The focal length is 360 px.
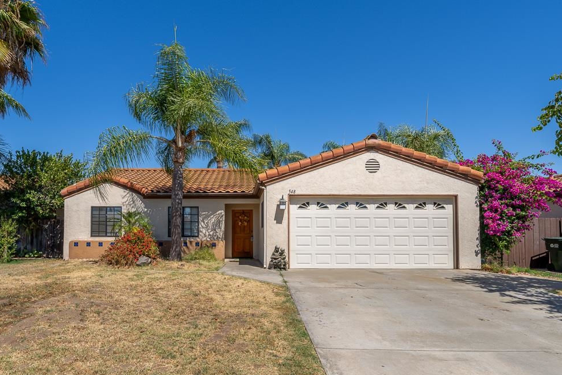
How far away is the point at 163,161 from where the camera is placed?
14402 millimetres

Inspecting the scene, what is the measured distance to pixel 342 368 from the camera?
4009 millimetres

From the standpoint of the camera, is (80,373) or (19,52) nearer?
(80,373)

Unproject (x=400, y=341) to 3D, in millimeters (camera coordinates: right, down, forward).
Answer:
(1643, 2144, 5011)

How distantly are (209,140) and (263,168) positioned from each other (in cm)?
216

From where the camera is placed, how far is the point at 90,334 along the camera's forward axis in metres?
4.84

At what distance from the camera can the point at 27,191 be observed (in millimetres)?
14798

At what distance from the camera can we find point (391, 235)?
1231cm

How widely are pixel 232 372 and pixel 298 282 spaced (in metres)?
5.57

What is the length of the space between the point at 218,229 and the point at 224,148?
436 cm

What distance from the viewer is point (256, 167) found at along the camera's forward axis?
12.5 metres

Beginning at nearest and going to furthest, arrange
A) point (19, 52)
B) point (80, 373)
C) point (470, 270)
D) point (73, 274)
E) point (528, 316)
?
point (80, 373), point (528, 316), point (73, 274), point (470, 270), point (19, 52)

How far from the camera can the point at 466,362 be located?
4.33m

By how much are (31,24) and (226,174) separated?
10430 millimetres

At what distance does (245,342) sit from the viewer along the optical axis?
4.71 m

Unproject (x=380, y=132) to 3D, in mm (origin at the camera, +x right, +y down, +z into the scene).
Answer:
(6397, -3571, 24299)

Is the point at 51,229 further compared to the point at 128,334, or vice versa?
the point at 51,229

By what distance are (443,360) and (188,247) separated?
39.5ft

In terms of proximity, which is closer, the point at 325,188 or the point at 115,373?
the point at 115,373

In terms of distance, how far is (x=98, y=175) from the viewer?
12.2 metres

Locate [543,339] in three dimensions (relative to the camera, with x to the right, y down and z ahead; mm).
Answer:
(3705, 2162, 5274)

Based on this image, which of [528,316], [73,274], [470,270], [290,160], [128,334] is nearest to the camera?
[128,334]

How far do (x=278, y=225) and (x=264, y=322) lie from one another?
6.34 meters
